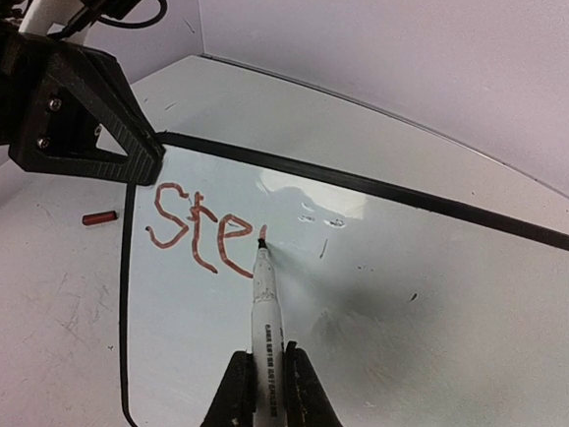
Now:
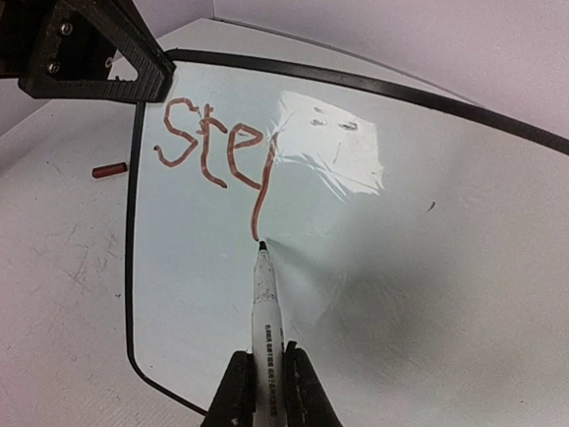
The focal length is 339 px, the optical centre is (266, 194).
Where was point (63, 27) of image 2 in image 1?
[51, 102]
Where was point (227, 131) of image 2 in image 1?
[217, 220]
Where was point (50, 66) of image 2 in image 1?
[40, 141]
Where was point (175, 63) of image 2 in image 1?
[164, 147]
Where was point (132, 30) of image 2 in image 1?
[119, 110]
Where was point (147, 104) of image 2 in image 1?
[138, 186]
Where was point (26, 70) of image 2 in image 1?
[15, 140]
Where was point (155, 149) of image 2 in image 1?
[147, 229]
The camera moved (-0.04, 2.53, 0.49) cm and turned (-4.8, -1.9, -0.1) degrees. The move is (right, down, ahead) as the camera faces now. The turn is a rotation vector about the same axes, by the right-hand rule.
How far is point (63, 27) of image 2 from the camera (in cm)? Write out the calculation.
In image 1: (51, 102)
Lens distortion: too large to triangulate
Depth by eye ≈ 12.8 cm
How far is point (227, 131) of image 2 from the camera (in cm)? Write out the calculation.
In image 1: (217, 220)
Lens distortion: small
Without the rotation = (217, 220) rotated by (4.8, 1.9, 0.1) degrees = (229, 191)
Disparity in y = 191 - 131 = 60 px
Pixels from centre = 191 - 194 = -3 px
Depth = (focal length · move down - pixels from centre · move ahead) / disparity = (339 · 2.53 - (-3) · 0.49) / 60 = (857.67 - (-1.47)) / 60 = 859.14 / 60 = 14.3 cm
